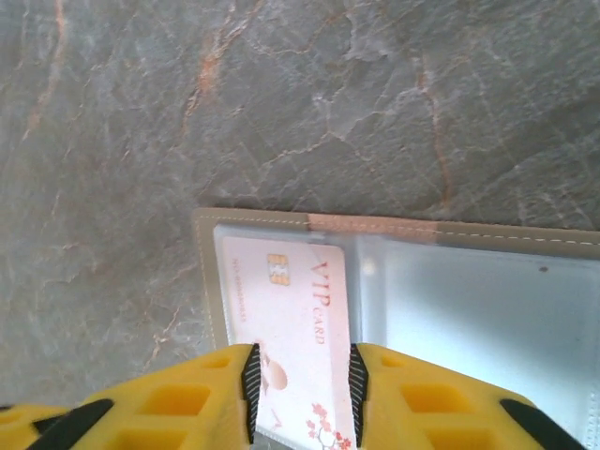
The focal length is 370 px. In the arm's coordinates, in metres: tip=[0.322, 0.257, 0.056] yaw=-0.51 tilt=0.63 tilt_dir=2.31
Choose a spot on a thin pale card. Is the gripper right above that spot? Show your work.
Thin pale card: at (284, 288)
Where the gripper would land: (360, 310)
Gap right in the picture ≈ -0.030 m
Gap up in the picture ≈ 0.000 m
Picture right, in the arm's axes = (cos(yaw), sin(yaw)) = (cos(-0.51), sin(-0.51)) = (0.873, -0.488)
Picture up, in the arm's axes = (-sin(yaw), cos(yaw)) = (0.488, 0.873)
Move = gap right × picture right + gap up × picture up = -0.030 × (0.873, -0.488) + 0.000 × (0.488, 0.873) = (-0.026, 0.015) m
New position = tip + move = (0.322, 0.257) + (-0.026, 0.015) = (0.296, 0.272) m
Length of the move = √((-0.026)² + 0.015²) = 0.030 m
Lined up (within 0.02 m)? 0.030 ≥ 0.02, so no
